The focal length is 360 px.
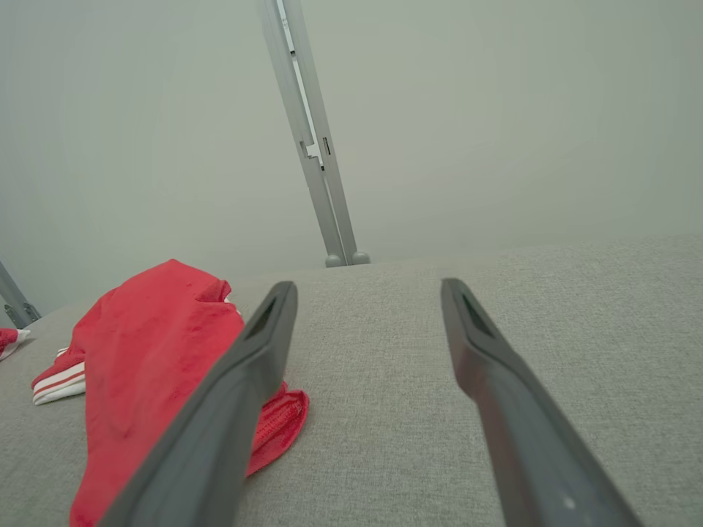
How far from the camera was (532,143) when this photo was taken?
0.677 meters

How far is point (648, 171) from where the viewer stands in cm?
66.2

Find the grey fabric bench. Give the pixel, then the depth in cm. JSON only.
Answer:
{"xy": [619, 330], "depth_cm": 28.1}

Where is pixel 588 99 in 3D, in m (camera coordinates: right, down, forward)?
(0.424, -0.293, 0.627)

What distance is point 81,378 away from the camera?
0.353 m

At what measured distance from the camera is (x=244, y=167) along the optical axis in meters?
0.801

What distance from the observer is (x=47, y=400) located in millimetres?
357

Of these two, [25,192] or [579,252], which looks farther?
[25,192]

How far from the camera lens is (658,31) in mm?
564

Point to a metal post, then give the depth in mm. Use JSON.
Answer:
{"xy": [316, 160], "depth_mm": 768}

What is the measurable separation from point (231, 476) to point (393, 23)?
73.5cm

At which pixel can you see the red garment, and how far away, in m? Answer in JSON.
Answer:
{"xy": [151, 344], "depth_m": 0.289}

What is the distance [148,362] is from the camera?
26.7 centimetres

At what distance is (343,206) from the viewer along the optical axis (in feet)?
2.638

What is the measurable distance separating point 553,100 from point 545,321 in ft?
1.698

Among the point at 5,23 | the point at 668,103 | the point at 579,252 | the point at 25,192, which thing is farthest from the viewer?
the point at 25,192

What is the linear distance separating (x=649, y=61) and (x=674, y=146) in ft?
0.535

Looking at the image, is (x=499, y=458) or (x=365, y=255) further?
(x=365, y=255)

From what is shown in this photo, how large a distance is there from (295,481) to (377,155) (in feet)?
2.069

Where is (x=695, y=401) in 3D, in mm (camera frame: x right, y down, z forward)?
(216, 87, 216)
